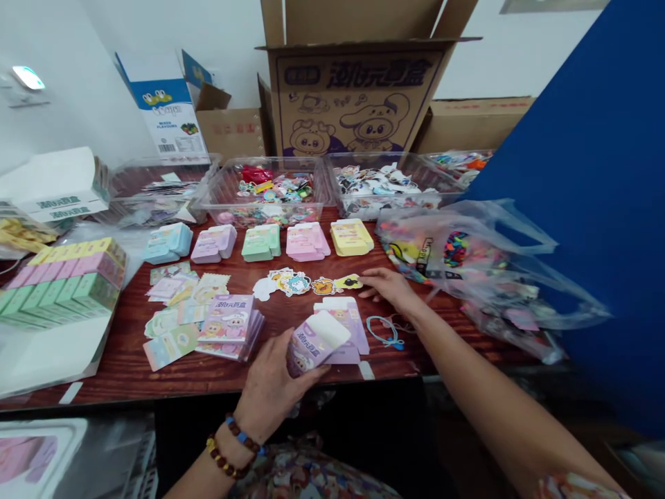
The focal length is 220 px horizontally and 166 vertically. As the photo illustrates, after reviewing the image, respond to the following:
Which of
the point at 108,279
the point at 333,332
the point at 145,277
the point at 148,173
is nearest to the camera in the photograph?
the point at 333,332

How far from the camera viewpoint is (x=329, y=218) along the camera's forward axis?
70.0 centimetres

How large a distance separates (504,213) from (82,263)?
0.83 metres

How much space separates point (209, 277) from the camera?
454 mm

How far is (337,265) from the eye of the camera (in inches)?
21.10

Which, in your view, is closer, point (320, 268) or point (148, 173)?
point (320, 268)

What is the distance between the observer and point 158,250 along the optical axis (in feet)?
1.47

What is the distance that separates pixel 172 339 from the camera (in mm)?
337

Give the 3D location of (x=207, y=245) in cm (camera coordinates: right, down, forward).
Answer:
(-30.5, -1.4, 48.6)

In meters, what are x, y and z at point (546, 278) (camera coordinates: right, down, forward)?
(0.361, 0.067, 0.450)

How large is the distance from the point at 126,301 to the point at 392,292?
0.53 m

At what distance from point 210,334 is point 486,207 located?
58.4cm

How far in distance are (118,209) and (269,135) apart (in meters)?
0.80

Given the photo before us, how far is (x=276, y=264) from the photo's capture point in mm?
512

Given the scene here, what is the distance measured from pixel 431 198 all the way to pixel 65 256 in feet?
3.04

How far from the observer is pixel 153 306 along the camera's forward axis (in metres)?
0.38

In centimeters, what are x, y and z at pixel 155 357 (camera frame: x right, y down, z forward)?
(-29.3, 24.1, 31.2)

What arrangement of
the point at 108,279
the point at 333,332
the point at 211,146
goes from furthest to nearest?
the point at 211,146, the point at 108,279, the point at 333,332

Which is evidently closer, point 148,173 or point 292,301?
point 292,301

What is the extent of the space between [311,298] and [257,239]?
22.8 centimetres

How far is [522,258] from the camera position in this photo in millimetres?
493

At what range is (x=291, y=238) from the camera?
533 mm
